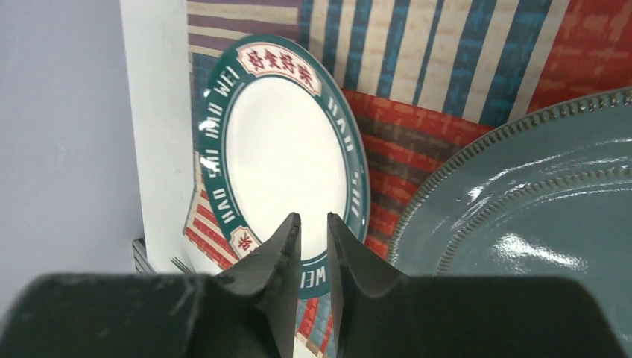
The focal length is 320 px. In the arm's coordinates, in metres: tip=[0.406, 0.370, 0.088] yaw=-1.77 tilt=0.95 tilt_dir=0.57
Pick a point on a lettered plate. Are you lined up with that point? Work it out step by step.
Lettered plate: at (284, 156)
Where the gripper would land, going straight down: (373, 197)
Offset right in the picture: about -0.095 m
Offset up in the picture: about 0.009 m
Picture right, in the arm's axes = (cos(yaw), sin(yaw)) = (cos(-1.77), sin(-1.77)) = (-0.198, -0.980)
Picture up, in the arm's axes = (-sin(yaw), cos(yaw)) = (0.980, -0.198)
Move = offset right * picture right + offset up * picture up = -0.095 * (-0.198, -0.980) + 0.009 * (0.980, -0.198) = (0.028, 0.091) m
Target = tip + move = (0.406, 0.370) + (0.028, 0.091) = (0.434, 0.461) m
Distance to move = sqrt(0.028^2 + 0.091^2) = 0.095 m
Lined up (within 0.02 m)? 0.095 >= 0.02, so no
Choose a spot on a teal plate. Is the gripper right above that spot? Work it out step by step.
Teal plate: at (519, 210)
Where the gripper would land, going straight down: (373, 197)
Offset right in the picture: about 0.069 m
Offset up in the picture: about 0.007 m (measured in the arm's xy plane; from this camera angle, the point appears below the landing spot)
Picture right, in the arm's axes = (cos(yaw), sin(yaw)) = (cos(-1.77), sin(-1.77)) = (-0.198, -0.980)
Picture up, in the arm's axes = (-sin(yaw), cos(yaw)) = (0.980, -0.198)
Move = offset right * picture right + offset up * picture up = 0.069 * (-0.198, -0.980) + 0.007 * (0.980, -0.198) = (-0.007, -0.069) m
Target = tip + move = (0.406, 0.370) + (-0.007, -0.069) = (0.399, 0.301) m
Distance to move = sqrt((-0.007)^2 + (-0.069)^2) = 0.069 m
Lined up (within 0.02 m)? 0.069 >= 0.02, so no
